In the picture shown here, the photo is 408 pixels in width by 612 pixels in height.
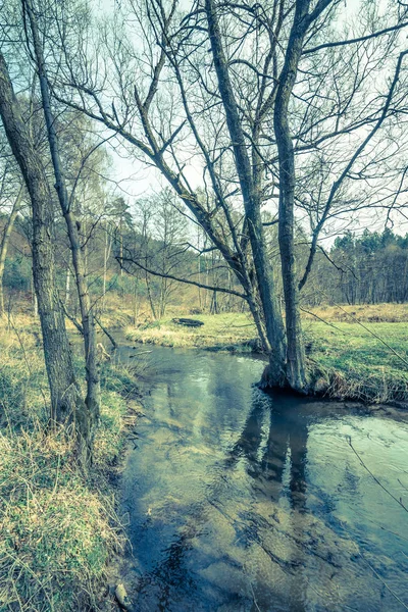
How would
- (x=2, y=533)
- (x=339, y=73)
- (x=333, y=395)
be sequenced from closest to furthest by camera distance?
(x=2, y=533), (x=339, y=73), (x=333, y=395)

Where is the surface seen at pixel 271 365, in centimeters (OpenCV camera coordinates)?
(166, 146, 803)

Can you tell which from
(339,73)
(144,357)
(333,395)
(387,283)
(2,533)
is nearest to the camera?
(2,533)

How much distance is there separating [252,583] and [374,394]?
585 cm

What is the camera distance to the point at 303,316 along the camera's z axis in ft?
49.5

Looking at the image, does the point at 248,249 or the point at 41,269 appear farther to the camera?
the point at 248,249

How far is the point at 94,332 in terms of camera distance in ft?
14.9

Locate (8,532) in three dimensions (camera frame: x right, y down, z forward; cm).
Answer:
(-146, 170, 245)

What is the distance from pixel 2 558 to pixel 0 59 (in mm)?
4442

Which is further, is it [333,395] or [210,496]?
[333,395]

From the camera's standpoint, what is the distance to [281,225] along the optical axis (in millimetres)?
7047

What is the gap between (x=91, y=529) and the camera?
2.88 metres

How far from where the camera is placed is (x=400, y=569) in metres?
3.05

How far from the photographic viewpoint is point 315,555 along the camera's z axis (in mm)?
3125

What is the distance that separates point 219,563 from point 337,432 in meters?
3.73

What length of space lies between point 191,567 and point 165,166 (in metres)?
6.64

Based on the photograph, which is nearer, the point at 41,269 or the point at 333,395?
the point at 41,269

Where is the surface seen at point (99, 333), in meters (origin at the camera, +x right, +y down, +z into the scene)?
(-6.26, 1.62, 19.59)

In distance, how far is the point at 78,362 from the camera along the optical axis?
29.9ft

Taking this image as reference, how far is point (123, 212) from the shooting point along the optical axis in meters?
4.80

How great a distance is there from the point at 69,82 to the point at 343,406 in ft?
27.0

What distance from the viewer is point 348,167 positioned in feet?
18.3

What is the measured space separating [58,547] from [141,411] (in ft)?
14.8
